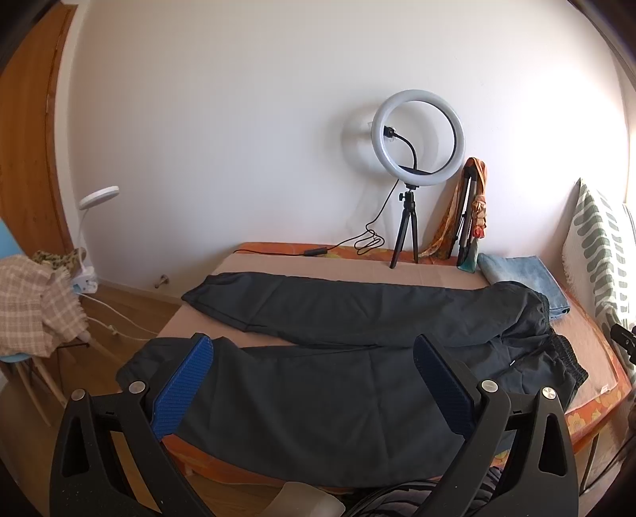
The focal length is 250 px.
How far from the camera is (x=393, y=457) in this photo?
21.9 centimetres

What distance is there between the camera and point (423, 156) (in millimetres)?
595

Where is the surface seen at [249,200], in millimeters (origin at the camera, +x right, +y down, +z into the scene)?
(-205, -208, 737)

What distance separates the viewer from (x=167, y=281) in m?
0.952

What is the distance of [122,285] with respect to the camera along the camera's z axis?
1030 millimetres

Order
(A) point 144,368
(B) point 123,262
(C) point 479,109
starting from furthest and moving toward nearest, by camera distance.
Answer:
(B) point 123,262
(C) point 479,109
(A) point 144,368

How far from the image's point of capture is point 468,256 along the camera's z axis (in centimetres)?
61.9

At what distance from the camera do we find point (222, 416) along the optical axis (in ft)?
0.890

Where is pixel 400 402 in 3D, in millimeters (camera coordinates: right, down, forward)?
(117, 187, 292)

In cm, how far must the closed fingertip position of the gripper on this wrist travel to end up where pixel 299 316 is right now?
33.7

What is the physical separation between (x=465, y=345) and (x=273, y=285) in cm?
41.8

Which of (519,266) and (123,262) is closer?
(519,266)

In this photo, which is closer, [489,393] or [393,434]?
[489,393]

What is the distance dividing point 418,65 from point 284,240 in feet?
2.241

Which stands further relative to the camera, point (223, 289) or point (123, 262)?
point (123, 262)

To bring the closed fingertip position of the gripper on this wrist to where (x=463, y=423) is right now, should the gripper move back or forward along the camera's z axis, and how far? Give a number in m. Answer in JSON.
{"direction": "back", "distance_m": 0.069}

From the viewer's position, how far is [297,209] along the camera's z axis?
73.3 cm

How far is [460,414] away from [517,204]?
85.0 cm

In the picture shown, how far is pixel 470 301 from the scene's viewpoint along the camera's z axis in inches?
18.28

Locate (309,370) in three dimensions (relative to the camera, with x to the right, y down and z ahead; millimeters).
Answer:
(-9, 155, 350)

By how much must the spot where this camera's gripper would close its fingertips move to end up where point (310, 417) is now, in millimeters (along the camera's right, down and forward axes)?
(-7, 159, 148)

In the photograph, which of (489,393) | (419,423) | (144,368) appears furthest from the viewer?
(144,368)

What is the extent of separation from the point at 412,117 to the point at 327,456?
742mm

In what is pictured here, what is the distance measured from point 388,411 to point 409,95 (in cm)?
64.4

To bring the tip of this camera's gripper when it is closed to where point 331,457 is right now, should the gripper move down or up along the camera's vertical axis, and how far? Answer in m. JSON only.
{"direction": "down", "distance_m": 0.187}

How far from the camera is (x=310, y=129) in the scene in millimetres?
620

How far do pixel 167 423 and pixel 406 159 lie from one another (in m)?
0.714
